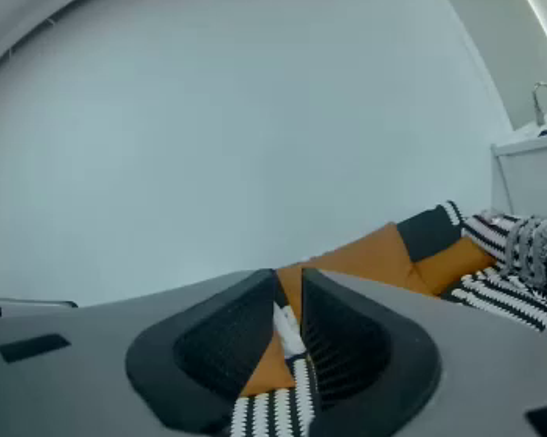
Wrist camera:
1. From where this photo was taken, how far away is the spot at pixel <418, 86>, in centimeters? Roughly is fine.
It's 98cm away.
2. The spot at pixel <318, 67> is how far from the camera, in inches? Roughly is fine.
Around 40in.
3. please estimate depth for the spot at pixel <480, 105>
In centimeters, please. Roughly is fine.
Maybe 97cm.
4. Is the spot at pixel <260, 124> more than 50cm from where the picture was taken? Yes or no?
Yes.
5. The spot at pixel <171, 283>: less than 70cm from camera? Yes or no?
No.
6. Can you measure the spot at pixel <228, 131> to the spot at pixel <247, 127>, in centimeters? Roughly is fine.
~9cm
